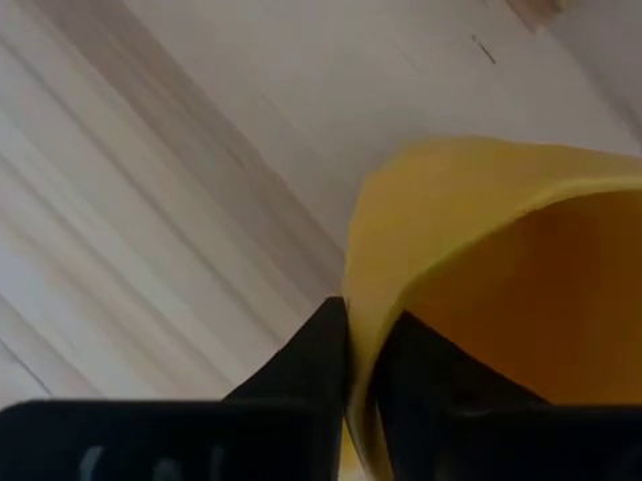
| true distance point <135, 183> to point <178, 36> | 2.6 inches |
| excess range of point <135, 183> relative to point <638, 138> | 1.3 inches |
| point <285, 156> camera range | 7.2 inches |
| point <535, 132> ↔ point <569, 306> distance | 2.8 inches |
